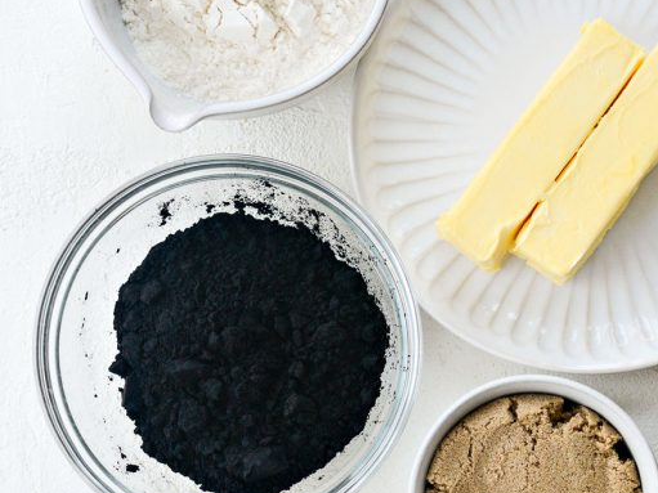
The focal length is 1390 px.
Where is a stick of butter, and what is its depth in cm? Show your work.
Position in the image: (541, 144)
Edges: (462, 252), (620, 34)
Span in the image = sqrt((620 - 462)**2 + (252 - 34)**2) = 269 px
True span ~ 11.8 cm
Depth = focal length * true span / span in the image = 1390 * 11.8 / 269 = 61.0 cm
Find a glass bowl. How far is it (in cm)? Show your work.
Position in the image: (94, 344)
Edges: (94, 487), (330, 184)
Span in the image = sqrt((330 - 94)**2 + (487 - 184)**2) = 384 px
True span ~ 17.4 cm
Depth = focal length * true span / span in the image = 1390 * 17.4 / 384 = 63.0 cm
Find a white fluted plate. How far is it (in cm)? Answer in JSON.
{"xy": [501, 67], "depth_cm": 63.2}
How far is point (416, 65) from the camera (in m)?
0.627
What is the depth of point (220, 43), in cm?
59.4
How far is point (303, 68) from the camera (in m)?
0.602
